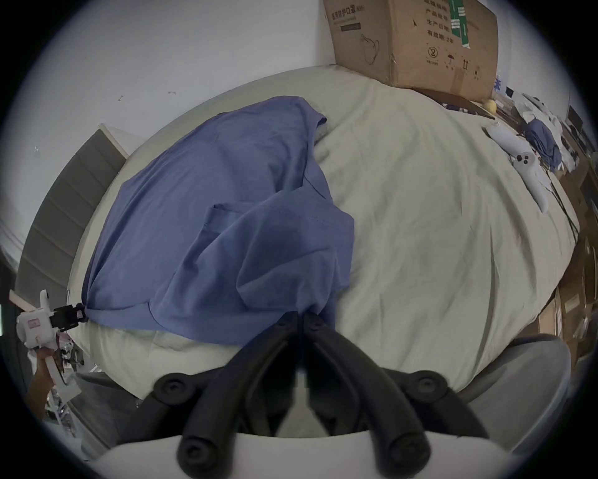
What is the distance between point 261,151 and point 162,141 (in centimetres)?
60.7

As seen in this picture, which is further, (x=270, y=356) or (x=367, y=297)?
(x=367, y=297)

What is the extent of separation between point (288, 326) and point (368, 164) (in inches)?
7.50

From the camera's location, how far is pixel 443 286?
112mm

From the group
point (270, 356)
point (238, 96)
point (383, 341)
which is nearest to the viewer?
point (270, 356)

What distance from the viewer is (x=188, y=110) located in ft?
2.407

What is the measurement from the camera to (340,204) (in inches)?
6.67

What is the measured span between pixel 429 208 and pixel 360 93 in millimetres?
352

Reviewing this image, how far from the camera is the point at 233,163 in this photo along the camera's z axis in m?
0.238

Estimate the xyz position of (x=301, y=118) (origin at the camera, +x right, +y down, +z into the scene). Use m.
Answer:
(0.006, -0.209, 0.261)

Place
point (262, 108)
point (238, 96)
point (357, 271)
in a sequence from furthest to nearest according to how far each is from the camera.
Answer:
point (238, 96) > point (262, 108) > point (357, 271)

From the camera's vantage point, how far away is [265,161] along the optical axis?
222 mm

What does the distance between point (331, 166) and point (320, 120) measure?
0.114 metres

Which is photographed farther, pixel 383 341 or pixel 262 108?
pixel 262 108

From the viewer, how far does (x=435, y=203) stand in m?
0.147

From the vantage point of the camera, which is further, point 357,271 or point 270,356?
point 357,271

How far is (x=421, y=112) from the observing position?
0.236 m

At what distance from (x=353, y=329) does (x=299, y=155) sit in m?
0.202

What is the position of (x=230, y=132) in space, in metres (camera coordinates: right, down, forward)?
(-0.134, -0.210, 0.290)

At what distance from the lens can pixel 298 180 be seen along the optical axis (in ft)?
0.632

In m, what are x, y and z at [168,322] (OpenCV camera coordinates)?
(-0.139, 0.088, 0.143)

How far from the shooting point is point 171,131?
0.544 m

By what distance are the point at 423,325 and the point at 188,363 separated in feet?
0.727
